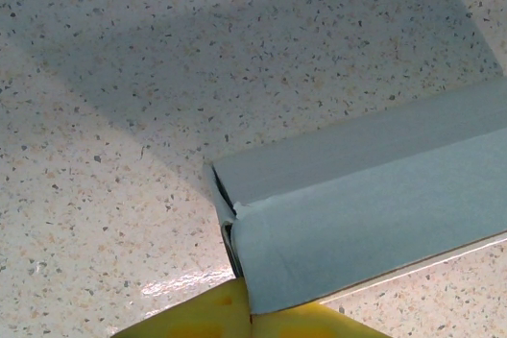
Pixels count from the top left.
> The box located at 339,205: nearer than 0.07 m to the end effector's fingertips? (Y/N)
Y.
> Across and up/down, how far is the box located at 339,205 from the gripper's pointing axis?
0.021 m right and 0.022 m up.
